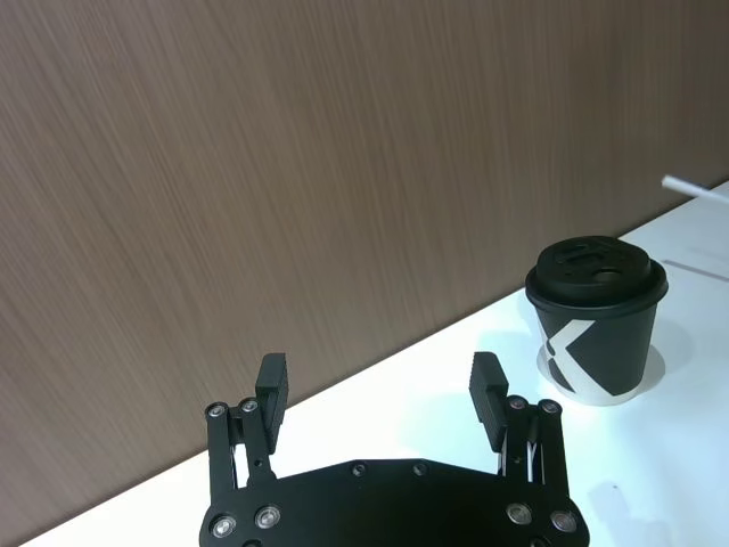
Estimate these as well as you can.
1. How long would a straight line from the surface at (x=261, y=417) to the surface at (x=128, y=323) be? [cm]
25 cm
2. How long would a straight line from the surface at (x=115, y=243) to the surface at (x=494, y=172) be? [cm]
35 cm
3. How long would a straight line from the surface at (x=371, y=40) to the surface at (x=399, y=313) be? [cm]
25 cm
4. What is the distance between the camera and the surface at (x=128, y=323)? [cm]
About 35 cm.
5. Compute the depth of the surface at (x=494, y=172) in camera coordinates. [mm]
Around 452 mm.
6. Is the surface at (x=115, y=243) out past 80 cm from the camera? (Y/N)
N
